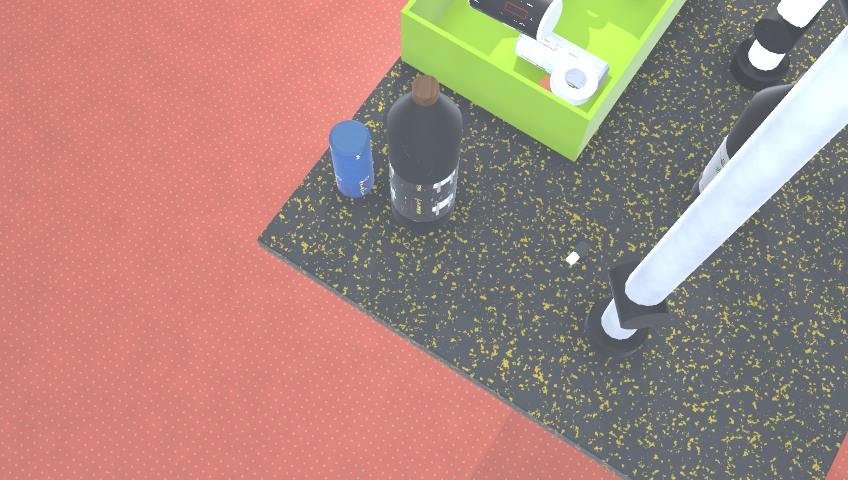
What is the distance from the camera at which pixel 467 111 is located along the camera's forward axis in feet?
4.33

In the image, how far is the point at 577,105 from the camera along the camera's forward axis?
1322 mm

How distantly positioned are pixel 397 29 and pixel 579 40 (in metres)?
0.98

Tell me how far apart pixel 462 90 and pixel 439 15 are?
5.28 inches

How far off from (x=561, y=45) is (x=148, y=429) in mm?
1187

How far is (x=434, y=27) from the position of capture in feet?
4.04

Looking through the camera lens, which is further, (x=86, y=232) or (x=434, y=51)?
(x=86, y=232)

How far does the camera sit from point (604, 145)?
4.270 ft

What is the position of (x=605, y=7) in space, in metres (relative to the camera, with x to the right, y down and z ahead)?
(0.278, -0.357, 1.387)

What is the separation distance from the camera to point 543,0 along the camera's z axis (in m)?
1.25

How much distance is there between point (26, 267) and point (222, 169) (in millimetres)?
484

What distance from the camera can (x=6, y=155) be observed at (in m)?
2.13

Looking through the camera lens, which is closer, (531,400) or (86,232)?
(531,400)

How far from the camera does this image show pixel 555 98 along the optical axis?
1.19 meters

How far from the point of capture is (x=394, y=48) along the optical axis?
7.373ft

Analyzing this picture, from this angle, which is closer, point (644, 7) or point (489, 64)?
point (489, 64)

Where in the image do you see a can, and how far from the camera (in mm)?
(352,158), 1151 mm

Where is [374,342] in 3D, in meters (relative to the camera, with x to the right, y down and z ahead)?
(-0.108, 0.223, 1.967)
